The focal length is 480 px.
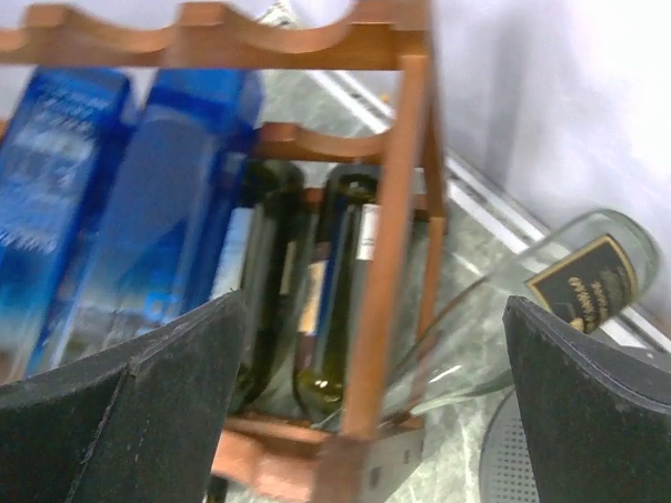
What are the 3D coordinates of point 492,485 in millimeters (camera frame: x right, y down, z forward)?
(109, 162, 323)

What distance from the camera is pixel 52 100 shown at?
0.351 meters

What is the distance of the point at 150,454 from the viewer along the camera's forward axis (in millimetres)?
97

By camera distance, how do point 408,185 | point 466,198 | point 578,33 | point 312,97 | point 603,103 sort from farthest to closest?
point 312,97 → point 466,198 → point 603,103 → point 578,33 → point 408,185

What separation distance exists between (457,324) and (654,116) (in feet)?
0.755

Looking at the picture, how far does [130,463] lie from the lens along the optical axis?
0.297ft

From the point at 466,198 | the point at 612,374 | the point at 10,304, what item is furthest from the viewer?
the point at 466,198

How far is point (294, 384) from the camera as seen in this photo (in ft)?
1.271

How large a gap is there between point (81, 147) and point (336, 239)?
0.190 m

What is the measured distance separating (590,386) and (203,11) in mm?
254

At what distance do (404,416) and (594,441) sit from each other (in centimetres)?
30.4

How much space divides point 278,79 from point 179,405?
0.518 metres

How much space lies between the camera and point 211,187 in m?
0.315

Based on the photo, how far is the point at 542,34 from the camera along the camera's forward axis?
0.286 meters

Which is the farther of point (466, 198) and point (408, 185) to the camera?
point (466, 198)

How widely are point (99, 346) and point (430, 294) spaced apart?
0.243 m

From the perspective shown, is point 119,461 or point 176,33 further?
point 176,33

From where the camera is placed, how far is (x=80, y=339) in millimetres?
281

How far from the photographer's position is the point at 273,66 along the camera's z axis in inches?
10.70

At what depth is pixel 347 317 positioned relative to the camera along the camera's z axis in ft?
1.247

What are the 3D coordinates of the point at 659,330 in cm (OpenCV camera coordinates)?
(28.6, 7.0, 39.5)

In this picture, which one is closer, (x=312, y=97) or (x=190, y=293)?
(x=190, y=293)

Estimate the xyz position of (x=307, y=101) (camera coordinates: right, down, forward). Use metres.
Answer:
(-0.031, -0.169, 0.548)
